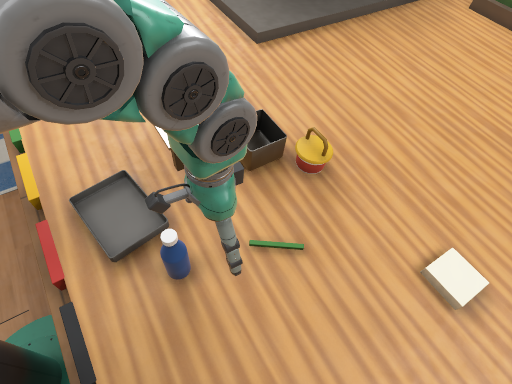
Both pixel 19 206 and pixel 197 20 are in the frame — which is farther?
pixel 19 206

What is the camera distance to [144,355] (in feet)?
2.114

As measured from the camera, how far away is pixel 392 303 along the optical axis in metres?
0.748

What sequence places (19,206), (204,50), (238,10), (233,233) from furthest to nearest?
(19,206)
(238,10)
(233,233)
(204,50)

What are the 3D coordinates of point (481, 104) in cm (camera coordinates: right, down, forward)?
(88.4, -34.3, 123.7)

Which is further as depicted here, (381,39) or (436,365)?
(381,39)

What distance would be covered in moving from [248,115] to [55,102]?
0.525ft

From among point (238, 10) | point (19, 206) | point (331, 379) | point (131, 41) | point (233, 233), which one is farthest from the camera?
point (19, 206)

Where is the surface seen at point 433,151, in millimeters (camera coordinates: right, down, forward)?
(597, -136, 1061)

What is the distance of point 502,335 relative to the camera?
0.724m

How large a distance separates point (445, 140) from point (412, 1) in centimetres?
109.1

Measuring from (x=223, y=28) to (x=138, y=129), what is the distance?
70.9 centimetres

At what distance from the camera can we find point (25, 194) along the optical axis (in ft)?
2.986

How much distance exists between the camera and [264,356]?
2.167ft

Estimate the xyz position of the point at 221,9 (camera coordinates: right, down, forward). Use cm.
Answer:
(-16.4, -86.7, 149.8)

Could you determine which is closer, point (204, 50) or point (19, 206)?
point (204, 50)

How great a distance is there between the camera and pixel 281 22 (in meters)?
1.389

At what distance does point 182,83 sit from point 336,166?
0.829 m

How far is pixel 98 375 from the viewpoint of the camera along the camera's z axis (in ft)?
2.028

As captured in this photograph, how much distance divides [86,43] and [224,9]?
1.529m

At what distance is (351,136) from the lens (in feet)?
3.517

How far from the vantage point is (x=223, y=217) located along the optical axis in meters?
0.400

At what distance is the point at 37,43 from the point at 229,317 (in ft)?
2.151
